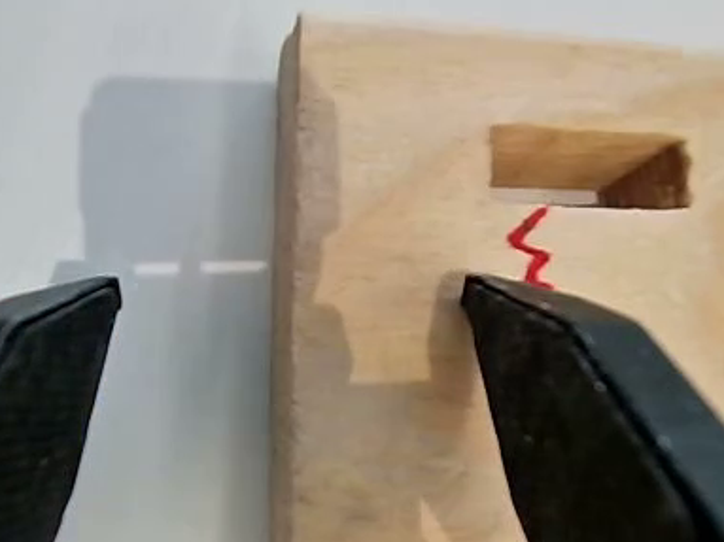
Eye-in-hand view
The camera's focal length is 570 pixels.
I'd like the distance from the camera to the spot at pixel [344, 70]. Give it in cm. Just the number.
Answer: 10.3
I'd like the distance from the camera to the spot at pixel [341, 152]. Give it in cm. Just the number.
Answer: 10.1
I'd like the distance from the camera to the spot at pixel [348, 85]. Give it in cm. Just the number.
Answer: 10.3
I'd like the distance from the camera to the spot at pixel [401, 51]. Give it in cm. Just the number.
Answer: 10.5
